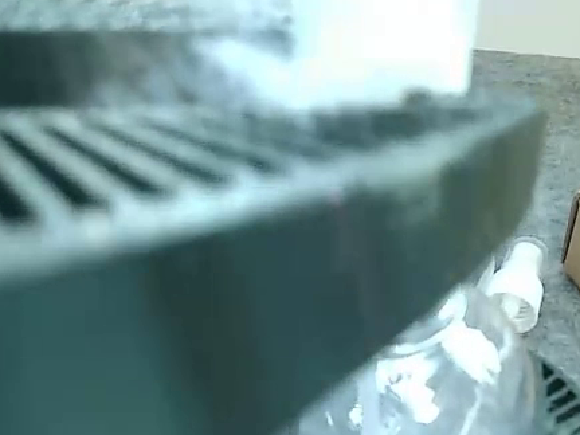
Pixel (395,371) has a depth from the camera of 87 mm.
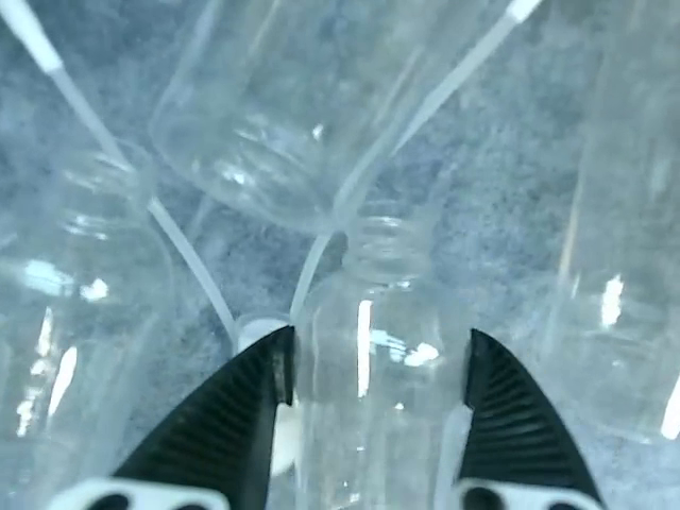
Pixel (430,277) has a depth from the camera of 119 mm.
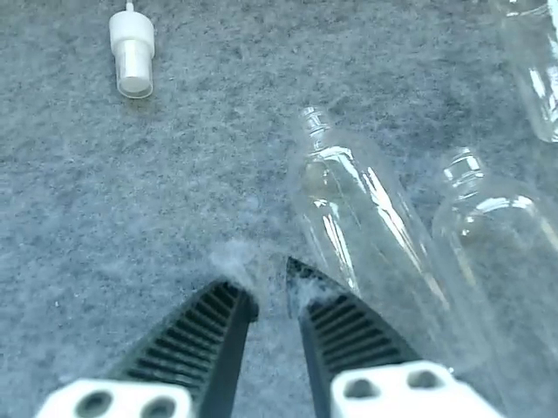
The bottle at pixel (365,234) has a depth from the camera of 169 mm.
